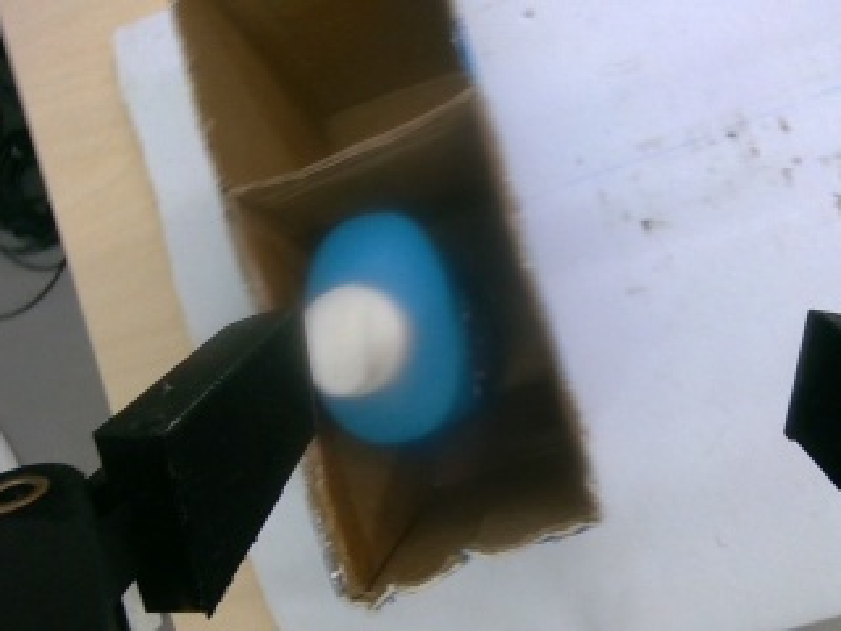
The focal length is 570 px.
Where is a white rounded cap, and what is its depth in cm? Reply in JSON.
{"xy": [356, 322], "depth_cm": 16.6}
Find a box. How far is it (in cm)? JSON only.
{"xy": [340, 103], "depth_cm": 35.3}
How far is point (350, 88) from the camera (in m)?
0.340
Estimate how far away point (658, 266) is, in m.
0.349
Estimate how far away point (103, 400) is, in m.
1.128
